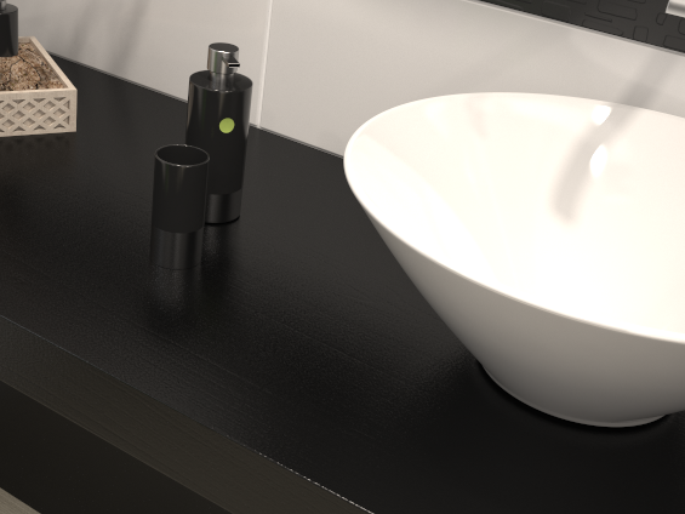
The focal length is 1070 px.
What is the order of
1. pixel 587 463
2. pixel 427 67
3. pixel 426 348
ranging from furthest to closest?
pixel 427 67 > pixel 426 348 > pixel 587 463

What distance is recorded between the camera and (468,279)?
88 cm

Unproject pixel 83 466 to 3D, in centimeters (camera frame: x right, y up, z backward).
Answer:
(-47, -38, -194)

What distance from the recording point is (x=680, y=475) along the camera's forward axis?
1.04 meters

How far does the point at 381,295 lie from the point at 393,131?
0.66 ft

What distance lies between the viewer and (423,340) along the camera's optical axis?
1.19m

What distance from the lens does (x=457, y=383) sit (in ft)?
3.69

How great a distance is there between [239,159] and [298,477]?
1.67ft

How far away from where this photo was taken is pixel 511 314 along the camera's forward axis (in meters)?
0.89

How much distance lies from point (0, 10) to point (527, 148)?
2.61 feet

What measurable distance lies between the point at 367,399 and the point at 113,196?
515 mm

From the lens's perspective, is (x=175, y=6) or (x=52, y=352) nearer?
(x=52, y=352)

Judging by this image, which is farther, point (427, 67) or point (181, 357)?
point (427, 67)

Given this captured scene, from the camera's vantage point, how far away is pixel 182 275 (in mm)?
1248

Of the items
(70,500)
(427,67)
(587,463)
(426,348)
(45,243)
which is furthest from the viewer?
(70,500)

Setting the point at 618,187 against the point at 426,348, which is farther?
the point at 618,187

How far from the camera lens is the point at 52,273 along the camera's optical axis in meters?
1.21

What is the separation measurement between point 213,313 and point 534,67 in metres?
0.55

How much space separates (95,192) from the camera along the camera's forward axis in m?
1.41

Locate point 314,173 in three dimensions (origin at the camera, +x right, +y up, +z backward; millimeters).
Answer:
(-41, 121, -1559)

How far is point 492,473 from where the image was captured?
1.00 metres

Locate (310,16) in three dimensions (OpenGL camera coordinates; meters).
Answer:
(-0.05, 0.35, -1.57)

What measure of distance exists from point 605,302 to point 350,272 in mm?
298
